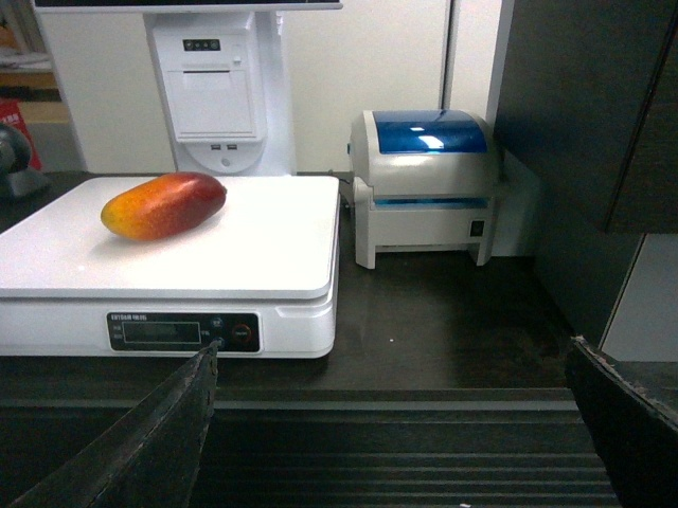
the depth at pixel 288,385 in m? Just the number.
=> 0.376
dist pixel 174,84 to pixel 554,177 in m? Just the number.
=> 0.491
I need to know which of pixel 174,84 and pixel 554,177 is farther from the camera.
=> pixel 174,84
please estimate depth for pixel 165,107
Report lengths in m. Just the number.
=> 0.593
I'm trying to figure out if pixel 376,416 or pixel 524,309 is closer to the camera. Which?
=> pixel 376,416
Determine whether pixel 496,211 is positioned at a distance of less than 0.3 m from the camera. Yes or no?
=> no
